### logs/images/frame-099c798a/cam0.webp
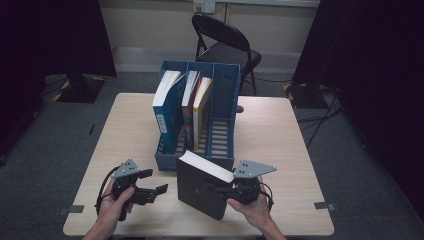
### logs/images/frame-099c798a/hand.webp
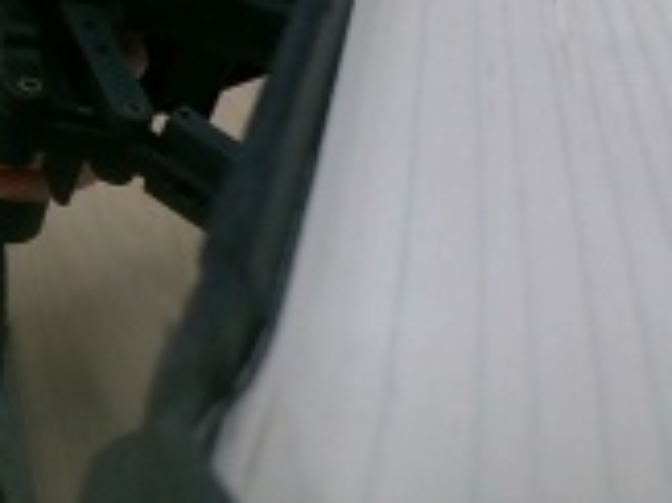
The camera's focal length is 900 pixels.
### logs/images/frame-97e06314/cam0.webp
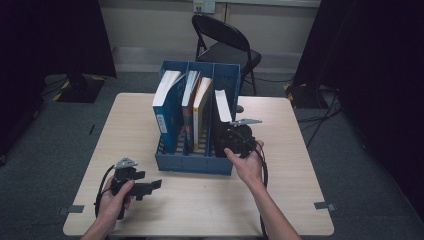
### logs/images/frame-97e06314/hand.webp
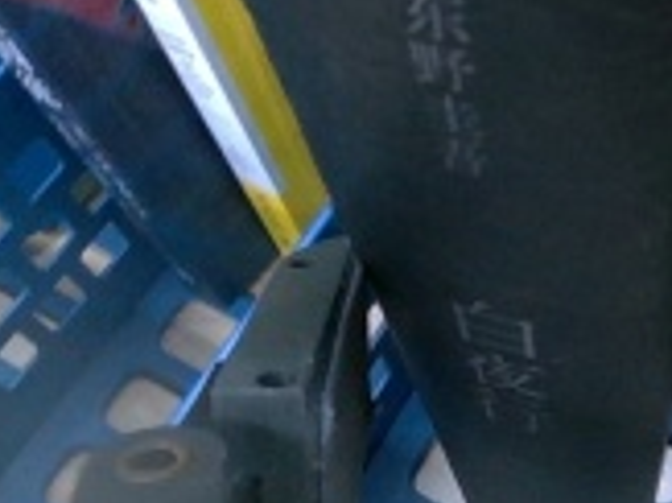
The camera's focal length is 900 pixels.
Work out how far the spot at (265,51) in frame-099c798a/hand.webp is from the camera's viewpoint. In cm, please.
27.6 centimeters
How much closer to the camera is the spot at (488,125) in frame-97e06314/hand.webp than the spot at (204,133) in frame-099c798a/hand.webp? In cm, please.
14.9 centimeters
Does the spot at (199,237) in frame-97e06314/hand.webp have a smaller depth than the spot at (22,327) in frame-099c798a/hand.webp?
Yes
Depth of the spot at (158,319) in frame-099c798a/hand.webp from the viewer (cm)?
37.6 centimeters
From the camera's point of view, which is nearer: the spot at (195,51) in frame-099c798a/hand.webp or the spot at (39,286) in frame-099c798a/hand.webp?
The spot at (195,51) in frame-099c798a/hand.webp
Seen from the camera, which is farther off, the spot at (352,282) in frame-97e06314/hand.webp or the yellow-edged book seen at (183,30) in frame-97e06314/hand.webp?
The yellow-edged book seen at (183,30) in frame-97e06314/hand.webp
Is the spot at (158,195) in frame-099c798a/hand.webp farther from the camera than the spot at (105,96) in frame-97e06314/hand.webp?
Yes
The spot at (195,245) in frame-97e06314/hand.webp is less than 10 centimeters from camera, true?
No
